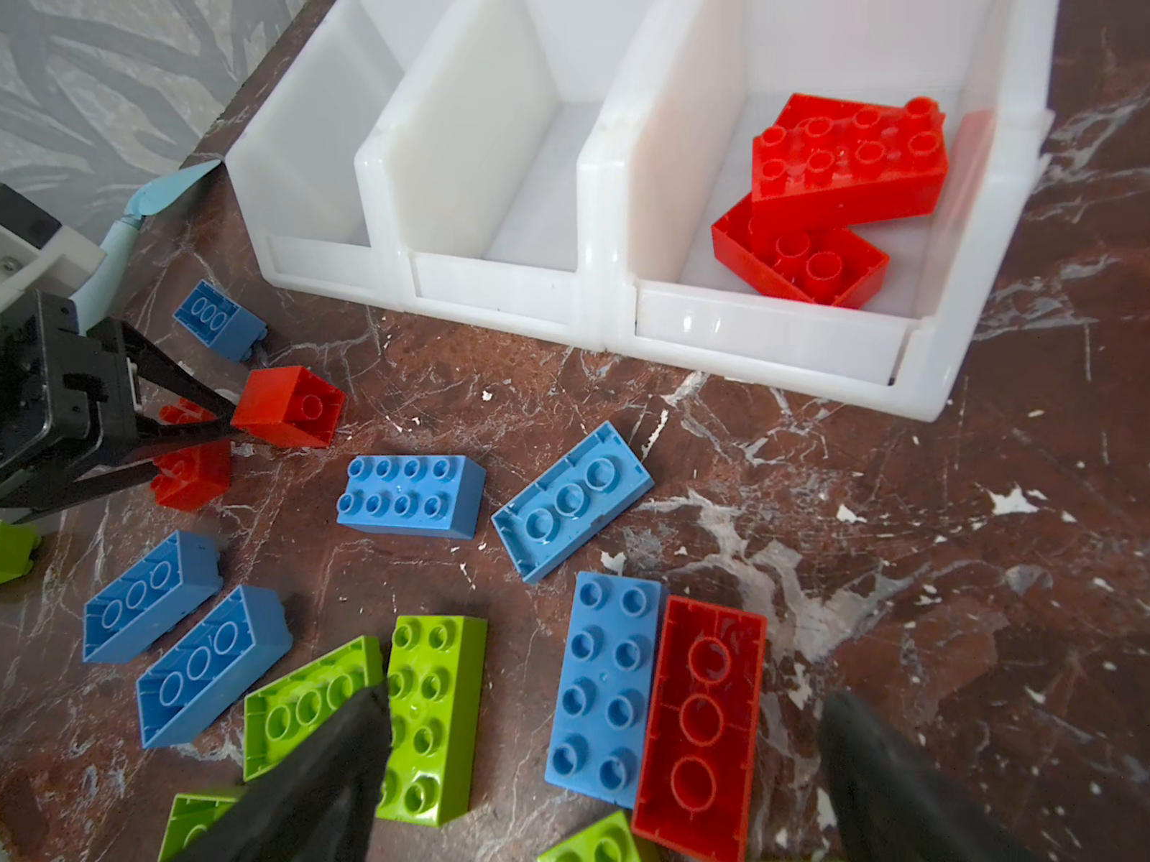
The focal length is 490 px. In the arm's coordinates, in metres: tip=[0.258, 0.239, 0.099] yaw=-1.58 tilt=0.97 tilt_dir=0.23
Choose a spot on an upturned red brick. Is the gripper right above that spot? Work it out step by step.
Upturned red brick: at (703, 717)
Spot straight below the gripper: (668, 703)
Offset right in the image ≈ 0.010 m
Offset up in the image ≈ -0.004 m
Image right, in the arm's axes = (cos(yaw), sin(yaw)) = (cos(-1.58), sin(-1.58)) = (-0.009, -1.000)
Image up, in the arm's axes = (-sin(yaw), cos(yaw)) = (1.000, -0.009)
Move = offset right * image right + offset up * image up = 0.010 * (-0.009, -1.000) + (-0.004) * (1.000, -0.009) = (-0.004, -0.010) m
New position = tip + move = (0.258, 0.239) + (-0.004, -0.010) = (0.254, 0.229) m
Length of the move = sqrt((-0.004)^2 + (-0.010)^2) = 0.011 m
Lined up (within 0.02 m)? 0.011 < 0.02, so yes
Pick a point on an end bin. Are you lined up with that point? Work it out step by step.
End bin: at (762, 336)
Spot straight below the gripper: (668, 703)
Offset right in the image ≈ 0.046 m
Offset up in the image ≈ 0.106 m
Image right, in the arm's axes = (cos(yaw), sin(yaw)) = (cos(-1.58), sin(-1.58)) = (-0.009, -1.000)
Image up, in the arm's axes = (-sin(yaw), cos(yaw)) = (1.000, -0.009)
Move = offset right * image right + offset up * image up = 0.046 * (-0.009, -1.000) + 0.106 * (1.000, -0.009) = (0.106, -0.047) m
New position = tip + move = (0.258, 0.239) + (0.106, -0.047) = (0.364, 0.192) m
Length of the move = sqrt(0.106^2 + (-0.047)^2) = 0.116 m
Lined up (within 0.02 m)? 0.116 >= 0.02, so no
